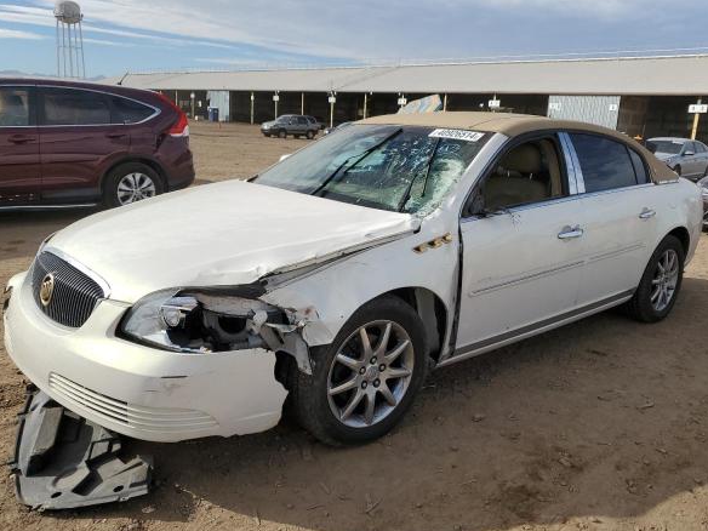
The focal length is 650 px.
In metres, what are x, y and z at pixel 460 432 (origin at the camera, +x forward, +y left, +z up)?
(3.47, -0.57, -0.89)

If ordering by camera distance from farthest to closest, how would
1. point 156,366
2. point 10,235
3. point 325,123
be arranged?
point 325,123
point 10,235
point 156,366

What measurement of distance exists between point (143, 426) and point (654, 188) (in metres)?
4.15

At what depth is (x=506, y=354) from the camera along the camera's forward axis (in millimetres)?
4537

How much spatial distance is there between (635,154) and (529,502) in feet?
10.4

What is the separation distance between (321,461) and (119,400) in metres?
1.01

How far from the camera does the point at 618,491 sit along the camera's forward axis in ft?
9.84

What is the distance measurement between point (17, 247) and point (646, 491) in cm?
648

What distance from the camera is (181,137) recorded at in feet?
29.4

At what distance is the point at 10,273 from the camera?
599 centimetres

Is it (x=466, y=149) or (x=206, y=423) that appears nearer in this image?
(x=206, y=423)

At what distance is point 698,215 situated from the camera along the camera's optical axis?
218 inches

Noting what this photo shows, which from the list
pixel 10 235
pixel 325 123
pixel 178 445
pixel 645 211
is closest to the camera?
pixel 178 445

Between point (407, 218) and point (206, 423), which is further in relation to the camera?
point (407, 218)

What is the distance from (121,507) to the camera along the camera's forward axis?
2716 mm

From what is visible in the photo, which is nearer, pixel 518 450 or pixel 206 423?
pixel 206 423

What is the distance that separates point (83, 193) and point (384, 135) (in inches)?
208

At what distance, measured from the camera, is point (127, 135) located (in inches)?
330

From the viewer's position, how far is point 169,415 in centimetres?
264

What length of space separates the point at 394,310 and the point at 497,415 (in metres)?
1.01

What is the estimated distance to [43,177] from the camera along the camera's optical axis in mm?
7842

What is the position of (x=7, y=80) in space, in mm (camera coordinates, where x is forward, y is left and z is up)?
(7680, 4043, 2160)

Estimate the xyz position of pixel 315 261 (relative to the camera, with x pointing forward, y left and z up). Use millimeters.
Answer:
(2929, 172, 19)
